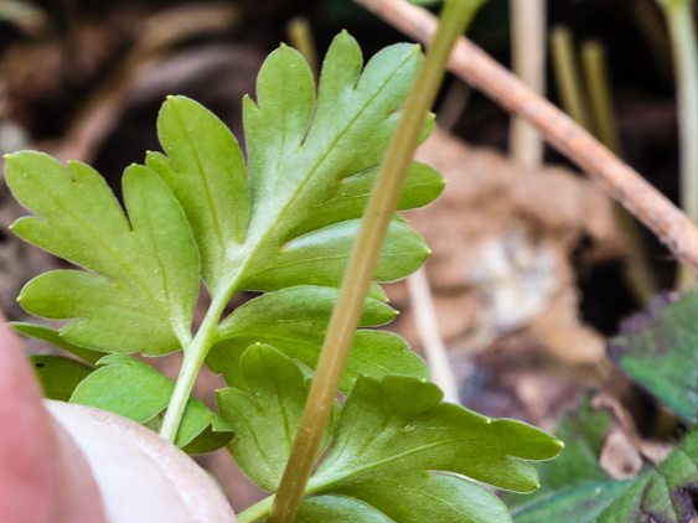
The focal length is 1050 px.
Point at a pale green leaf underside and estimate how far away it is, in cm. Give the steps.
Location: (379, 479)
Edges: (231, 449), (531, 488)
Size in the image = sqrt((531 - 231)^2 + (488 - 449)^2) = 303 px
Actual size: about 2.0 cm
Depth = focal length * actual size / size in the image = 1050 * 2.0 / 303 = 6.9 cm
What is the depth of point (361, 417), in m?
0.069
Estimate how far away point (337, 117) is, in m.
0.071
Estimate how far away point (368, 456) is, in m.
0.070
